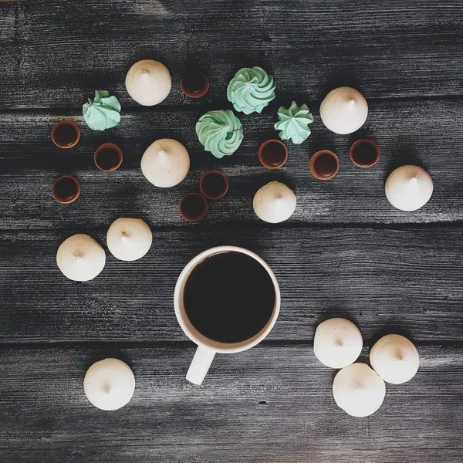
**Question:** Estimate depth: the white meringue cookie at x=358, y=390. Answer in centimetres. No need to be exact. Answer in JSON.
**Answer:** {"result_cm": 61}

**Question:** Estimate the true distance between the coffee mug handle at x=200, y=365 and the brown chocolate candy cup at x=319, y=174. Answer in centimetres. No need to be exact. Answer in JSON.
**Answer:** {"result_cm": 19}

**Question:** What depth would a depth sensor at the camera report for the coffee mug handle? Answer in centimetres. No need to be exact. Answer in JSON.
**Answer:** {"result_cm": 58}

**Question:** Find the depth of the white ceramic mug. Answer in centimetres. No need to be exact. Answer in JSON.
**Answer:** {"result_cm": 58}

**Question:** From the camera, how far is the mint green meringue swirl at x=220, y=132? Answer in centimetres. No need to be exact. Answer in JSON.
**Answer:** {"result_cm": 61}

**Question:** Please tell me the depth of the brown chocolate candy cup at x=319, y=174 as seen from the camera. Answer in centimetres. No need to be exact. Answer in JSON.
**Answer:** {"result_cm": 62}

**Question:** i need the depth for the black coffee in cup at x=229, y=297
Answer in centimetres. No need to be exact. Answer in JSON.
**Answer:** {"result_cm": 60}

